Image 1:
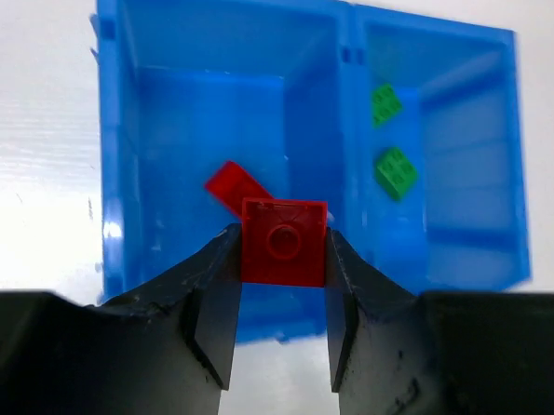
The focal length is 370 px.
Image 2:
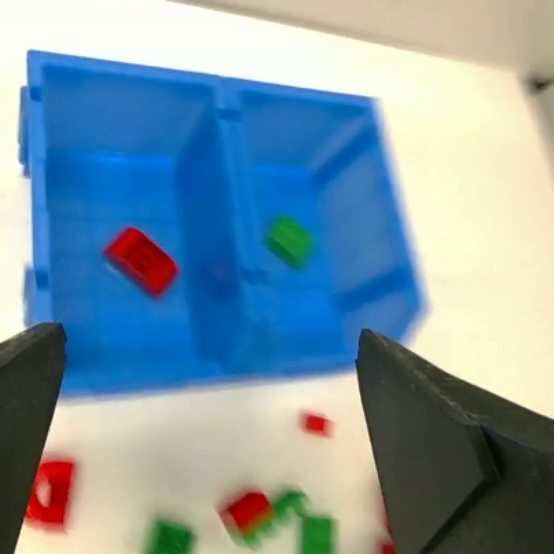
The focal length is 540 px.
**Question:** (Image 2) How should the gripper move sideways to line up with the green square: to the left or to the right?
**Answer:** left

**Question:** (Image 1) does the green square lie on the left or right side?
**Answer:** right

